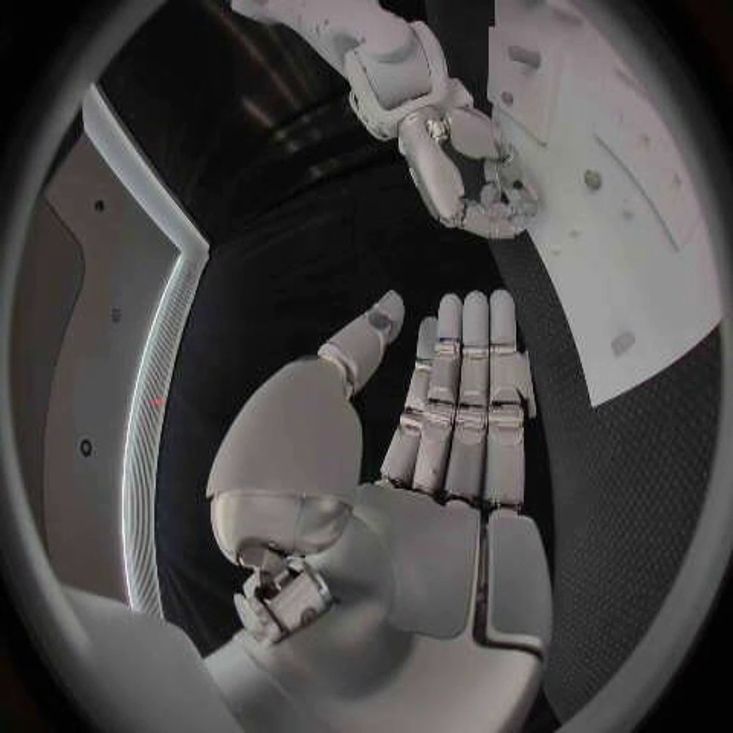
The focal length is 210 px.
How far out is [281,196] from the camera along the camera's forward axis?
1.272m

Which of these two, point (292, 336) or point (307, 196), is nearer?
point (292, 336)

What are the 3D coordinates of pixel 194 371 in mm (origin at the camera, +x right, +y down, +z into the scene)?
(-1199, 18, 1122)

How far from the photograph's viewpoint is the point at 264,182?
3.799 feet

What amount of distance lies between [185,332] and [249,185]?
107.0 cm

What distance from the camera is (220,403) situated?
95.0 centimetres

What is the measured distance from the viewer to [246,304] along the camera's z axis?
3.642 feet

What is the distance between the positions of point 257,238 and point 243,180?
382mm

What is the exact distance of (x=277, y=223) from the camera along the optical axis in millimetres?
1280

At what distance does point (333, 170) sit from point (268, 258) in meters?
0.640

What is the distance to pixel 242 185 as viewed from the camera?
3.740 feet

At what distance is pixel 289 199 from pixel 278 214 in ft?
0.404

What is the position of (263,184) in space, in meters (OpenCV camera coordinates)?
(-0.776, -1.073, 1.167)

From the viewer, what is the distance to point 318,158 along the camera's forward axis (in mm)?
1050

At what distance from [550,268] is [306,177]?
151.6cm

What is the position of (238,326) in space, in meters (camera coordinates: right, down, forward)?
(-0.775, -0.201, 1.077)

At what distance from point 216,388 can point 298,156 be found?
1.258 meters

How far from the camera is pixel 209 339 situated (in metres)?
1.155

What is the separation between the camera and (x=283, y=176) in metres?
1.139
